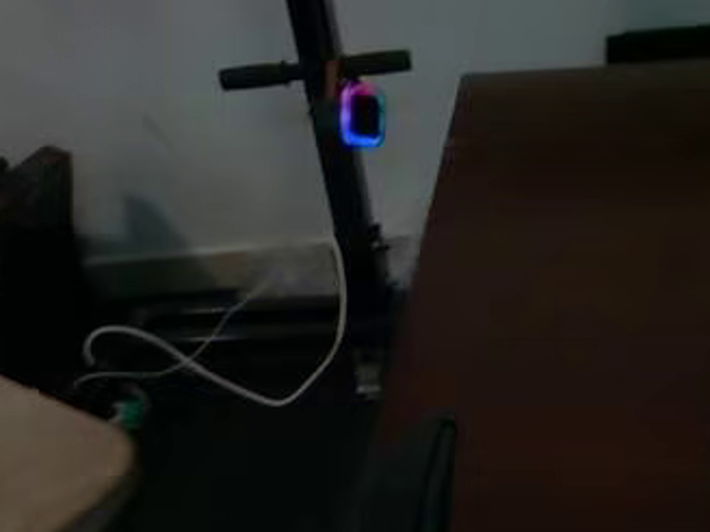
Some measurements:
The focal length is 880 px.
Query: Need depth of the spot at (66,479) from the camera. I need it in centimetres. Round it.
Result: 33
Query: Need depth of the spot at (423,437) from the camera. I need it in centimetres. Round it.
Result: 10
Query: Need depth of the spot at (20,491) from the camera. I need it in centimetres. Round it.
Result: 33
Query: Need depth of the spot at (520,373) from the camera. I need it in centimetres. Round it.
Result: 34
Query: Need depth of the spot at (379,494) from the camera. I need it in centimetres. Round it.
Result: 9
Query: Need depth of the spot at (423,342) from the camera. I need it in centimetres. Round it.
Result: 37
